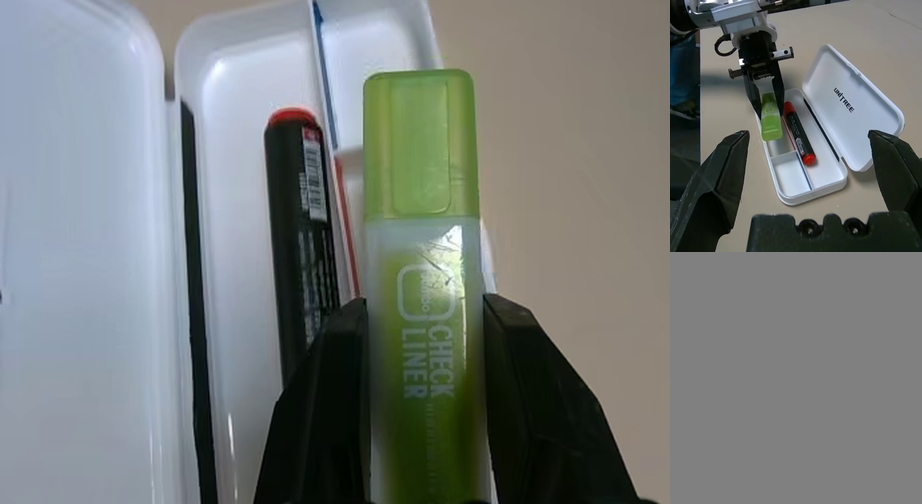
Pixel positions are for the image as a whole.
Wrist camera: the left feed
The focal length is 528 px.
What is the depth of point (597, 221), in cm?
15.9
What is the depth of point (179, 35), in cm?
19.6
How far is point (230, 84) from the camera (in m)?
0.183
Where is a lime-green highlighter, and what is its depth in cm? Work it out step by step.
Pixel: (420, 261)
Endpoints: (368, 299), (483, 295)
Span in the image = sqrt((483 - 368)^2 + (299 - 295)^2) = 115 px
Real span: about 2.4 cm
Depth = focal length * real span / span in the image = 528 * 2.4 / 115 = 11.0 cm
